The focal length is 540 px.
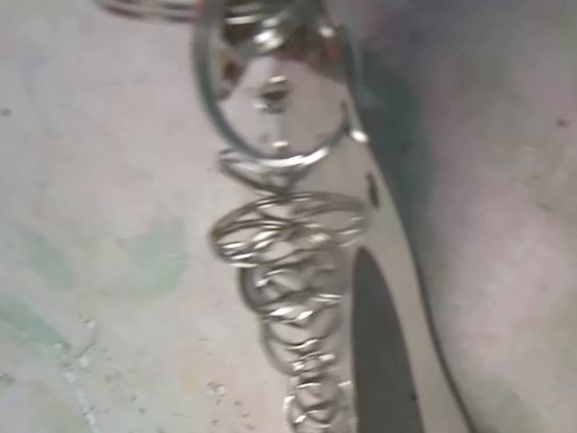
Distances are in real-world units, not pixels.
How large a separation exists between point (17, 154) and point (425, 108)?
5.00 inches

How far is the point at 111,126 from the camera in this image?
17.7 cm

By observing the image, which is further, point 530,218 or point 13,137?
point 13,137

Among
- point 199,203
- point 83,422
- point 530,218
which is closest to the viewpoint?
point 530,218

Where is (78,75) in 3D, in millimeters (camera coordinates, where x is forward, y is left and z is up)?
(176, 51, 33)

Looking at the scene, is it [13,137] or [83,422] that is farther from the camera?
[83,422]

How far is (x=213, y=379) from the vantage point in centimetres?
19.4

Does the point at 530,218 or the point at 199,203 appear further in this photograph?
the point at 199,203

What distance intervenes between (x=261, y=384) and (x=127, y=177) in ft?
0.230

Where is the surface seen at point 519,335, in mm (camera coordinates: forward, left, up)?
(135, -62, -30)

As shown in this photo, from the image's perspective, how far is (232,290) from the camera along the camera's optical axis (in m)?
0.177

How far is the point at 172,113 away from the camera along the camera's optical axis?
16.6cm

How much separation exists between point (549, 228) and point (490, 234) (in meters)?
0.015

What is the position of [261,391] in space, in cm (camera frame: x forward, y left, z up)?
(18.7, 0.8, -5.5)

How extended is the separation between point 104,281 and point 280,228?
2.79 inches

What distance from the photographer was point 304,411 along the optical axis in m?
0.179

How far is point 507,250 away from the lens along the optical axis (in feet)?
0.428

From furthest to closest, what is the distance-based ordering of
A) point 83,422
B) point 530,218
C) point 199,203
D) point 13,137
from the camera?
point 83,422
point 13,137
point 199,203
point 530,218

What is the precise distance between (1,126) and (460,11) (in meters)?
0.140

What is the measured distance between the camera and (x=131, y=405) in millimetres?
218

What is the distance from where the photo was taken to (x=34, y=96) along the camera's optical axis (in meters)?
0.186

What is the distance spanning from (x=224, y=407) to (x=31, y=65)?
4.25 inches

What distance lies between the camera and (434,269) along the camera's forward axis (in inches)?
5.60
